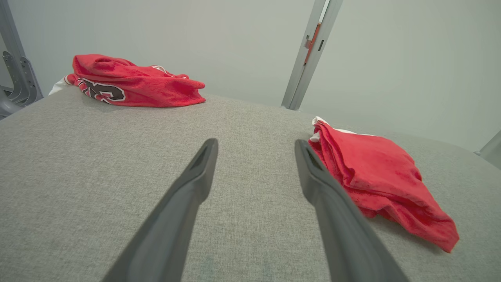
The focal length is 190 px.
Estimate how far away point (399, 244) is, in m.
0.199
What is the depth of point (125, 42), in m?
0.625
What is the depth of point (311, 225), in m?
0.196
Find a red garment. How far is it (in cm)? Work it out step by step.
Pixel: (124, 84)
Edges: (131, 106), (139, 66)
Apparent size = √((139 - 131)² + (106 - 66)²) = 41 px
Actual size ≈ 6.4 cm
Distance = focal length · actual size / apparent size = 190 · 6.4 / 41 = 29.7 cm
